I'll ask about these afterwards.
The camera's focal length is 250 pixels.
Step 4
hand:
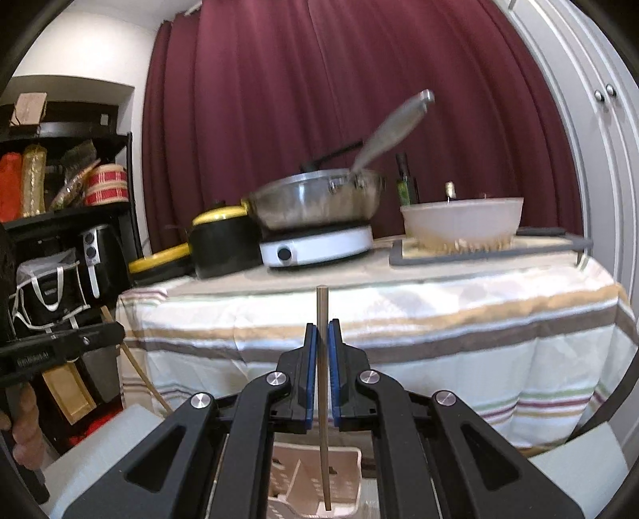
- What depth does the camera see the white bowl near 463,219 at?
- 11.5 in
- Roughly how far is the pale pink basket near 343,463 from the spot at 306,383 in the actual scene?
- 6.8 in
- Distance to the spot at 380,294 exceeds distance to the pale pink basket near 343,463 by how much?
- 6.2 in
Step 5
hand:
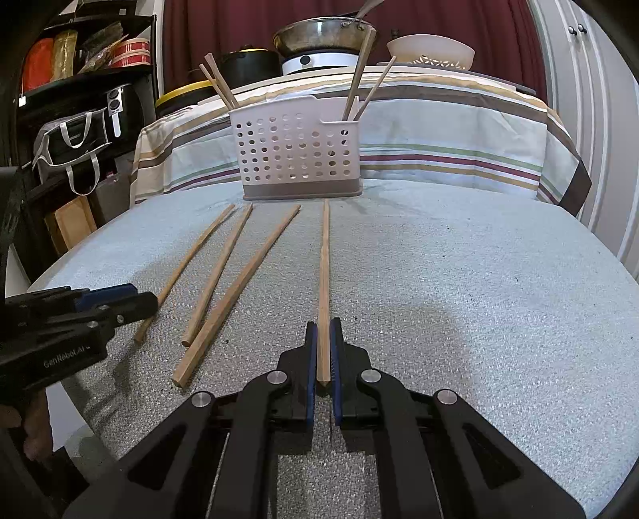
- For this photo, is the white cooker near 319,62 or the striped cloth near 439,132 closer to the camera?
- the striped cloth
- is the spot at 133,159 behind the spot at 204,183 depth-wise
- yes
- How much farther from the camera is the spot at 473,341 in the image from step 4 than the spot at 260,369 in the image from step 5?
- 5.1 in
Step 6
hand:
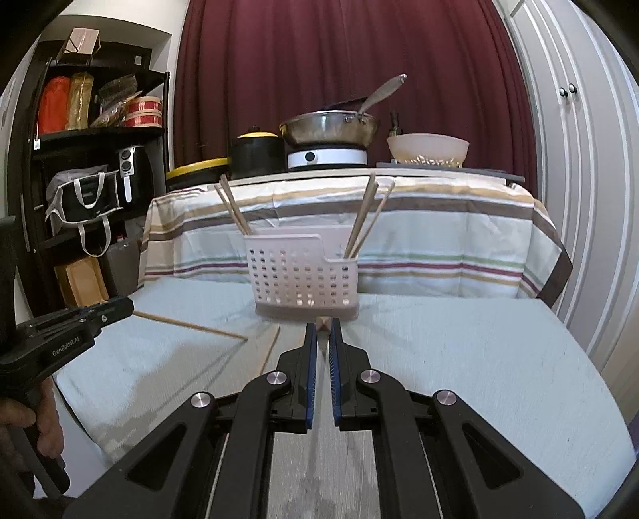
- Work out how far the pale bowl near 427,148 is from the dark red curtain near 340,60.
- 28.7 in
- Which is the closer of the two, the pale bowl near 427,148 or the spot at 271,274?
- the spot at 271,274
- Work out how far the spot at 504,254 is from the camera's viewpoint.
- 16.5 in
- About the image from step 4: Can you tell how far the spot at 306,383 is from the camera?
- 3.0 in
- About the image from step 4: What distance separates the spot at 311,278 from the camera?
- 16.0 in
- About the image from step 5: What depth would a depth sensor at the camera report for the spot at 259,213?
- 11.6 in
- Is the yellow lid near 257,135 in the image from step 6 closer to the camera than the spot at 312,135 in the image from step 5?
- no
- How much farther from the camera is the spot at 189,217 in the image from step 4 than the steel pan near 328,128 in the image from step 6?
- 15.2 in
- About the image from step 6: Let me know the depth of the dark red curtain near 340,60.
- 31.2 in
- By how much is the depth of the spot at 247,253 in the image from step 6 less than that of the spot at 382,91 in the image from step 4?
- 9.8 in
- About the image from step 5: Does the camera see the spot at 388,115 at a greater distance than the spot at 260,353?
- yes
